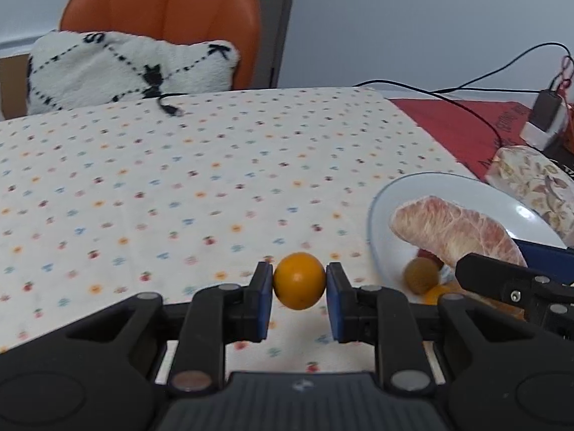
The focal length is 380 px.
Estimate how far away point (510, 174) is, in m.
0.38
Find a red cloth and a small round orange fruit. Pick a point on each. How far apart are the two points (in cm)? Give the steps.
Red cloth: pixel (471, 128), depth ≈ 54.4 cm
Small round orange fruit: pixel (299, 280), depth ≈ 14.7 cm
Gap across the image ≈ 29.6 cm
Depth gap = 54.4 - 14.7 = 39.7 cm
Distance = √(gap across the image² + depth gap²) = √(29.6² + 39.7²) = 49.5 cm
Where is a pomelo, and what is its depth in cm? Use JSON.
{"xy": [451, 232], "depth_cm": 18.3}
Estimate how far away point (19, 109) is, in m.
1.20
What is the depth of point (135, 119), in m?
0.39
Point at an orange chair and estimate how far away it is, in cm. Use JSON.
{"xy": [165, 3], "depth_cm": 76.5}
